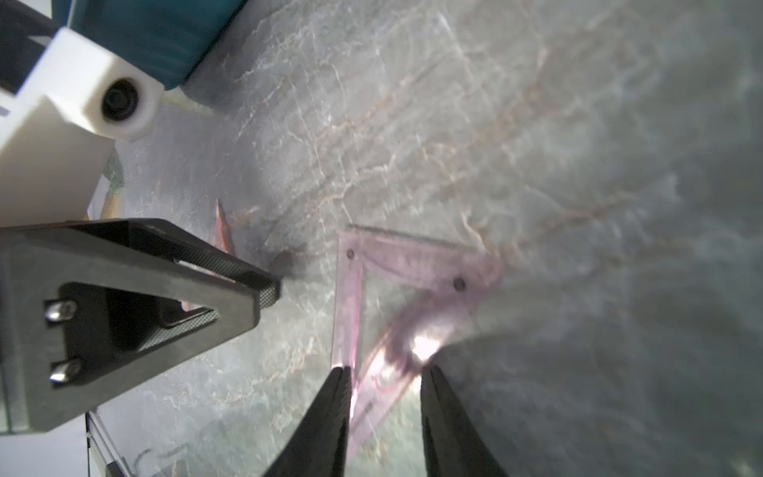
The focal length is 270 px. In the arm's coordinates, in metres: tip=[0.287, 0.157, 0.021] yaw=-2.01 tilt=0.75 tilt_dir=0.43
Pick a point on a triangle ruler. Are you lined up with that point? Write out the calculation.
Triangle ruler: pixel (396, 265)
Going straight down, the gripper lands at: (403, 369)
Gap right in the picture ≈ -0.004 m
Gap up in the picture ≈ 0.038 m
Picture right, in the arm's axes = (cos(yaw), sin(yaw)) = (cos(-2.01), sin(-2.01)) = (-0.425, -0.905)
Picture up, in the arm's axes = (-sin(yaw), cos(yaw)) = (0.905, -0.425)
Move = gap right * picture right + gap up * picture up = -0.004 * (-0.425, -0.905) + 0.038 * (0.905, -0.425) = (0.036, -0.013) m
Target = tip + move = (0.287, 0.157) + (0.036, -0.013) = (0.323, 0.144) m
Length of the move = sqrt(0.036^2 + (-0.013)^2) = 0.038 m
Lined up (within 0.02 m)? 0.038 >= 0.02, so no
